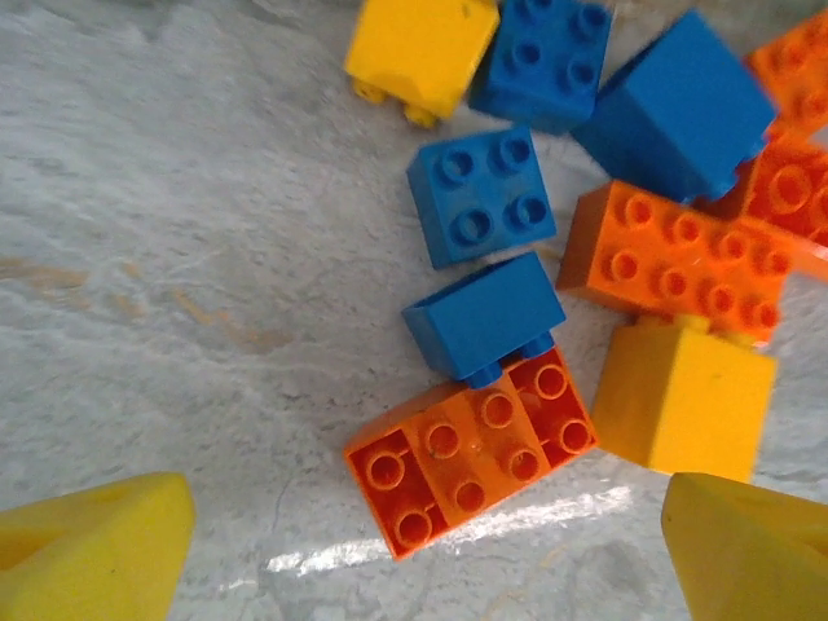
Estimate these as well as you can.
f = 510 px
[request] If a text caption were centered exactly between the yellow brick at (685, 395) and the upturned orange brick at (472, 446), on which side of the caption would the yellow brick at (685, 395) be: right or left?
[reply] Right
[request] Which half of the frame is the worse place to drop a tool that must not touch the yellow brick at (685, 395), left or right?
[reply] Right
